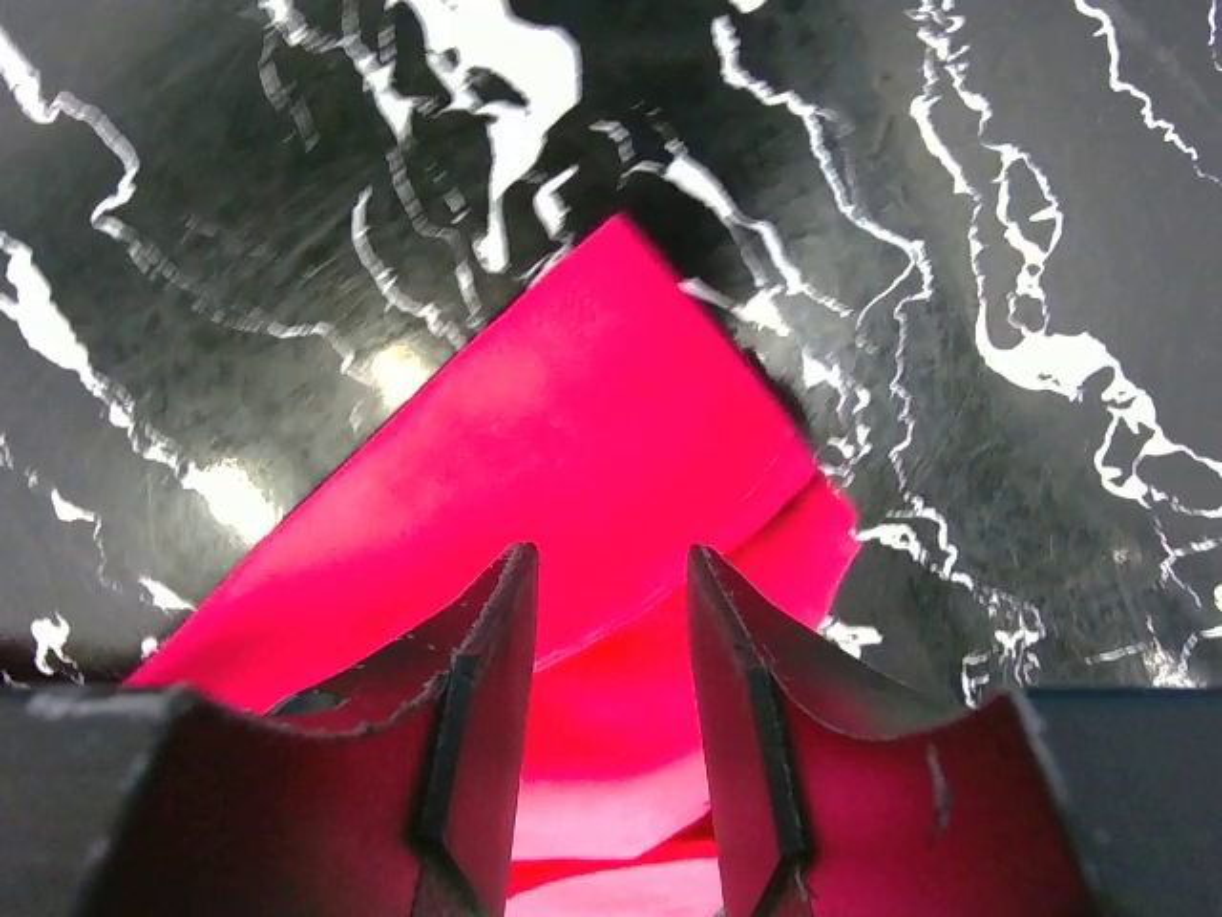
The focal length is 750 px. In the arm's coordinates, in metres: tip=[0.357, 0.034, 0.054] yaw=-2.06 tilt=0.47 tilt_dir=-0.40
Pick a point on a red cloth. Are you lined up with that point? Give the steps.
Red cloth: pixel (600, 430)
Going straight down, the gripper lands at: (619, 485)
Offset right in the picture ≈ -0.004 m
Offset up in the picture ≈ 0.015 m
Picture right, in the arm's axes = (cos(yaw), sin(yaw)) = (cos(-2.06), sin(-2.06)) = (-0.470, -0.883)
Picture up, in the arm's axes = (-sin(yaw), cos(yaw)) = (0.883, -0.470)
Move = offset right × picture right + offset up × picture up = -0.004 × (-0.470, -0.883) + 0.015 × (0.883, -0.470) = (0.015, -0.004) m
Goal = tip + move = (0.357, 0.034) + (0.015, -0.004) = (0.372, 0.030) m
Distance to move = √(0.015² + (-0.004)²) = 0.016 m
Lined up (within 0.02 m)? 0.016 < 0.02, so yes
